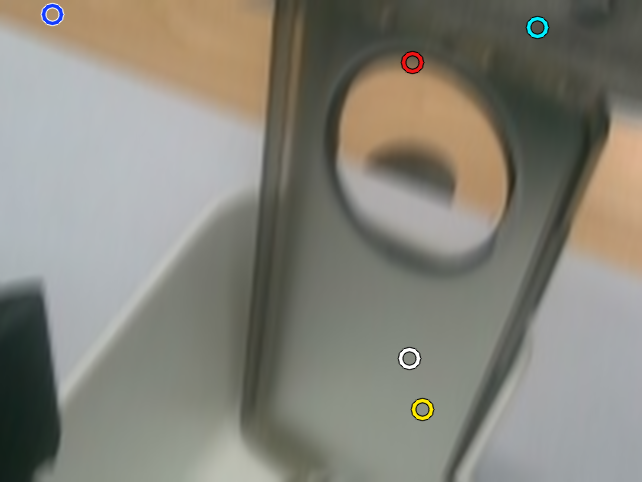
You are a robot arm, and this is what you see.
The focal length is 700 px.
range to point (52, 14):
466 millimeters
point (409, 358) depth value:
190 millimeters
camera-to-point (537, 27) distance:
1349 millimeters
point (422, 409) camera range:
195 millimeters
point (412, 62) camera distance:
153 millimeters
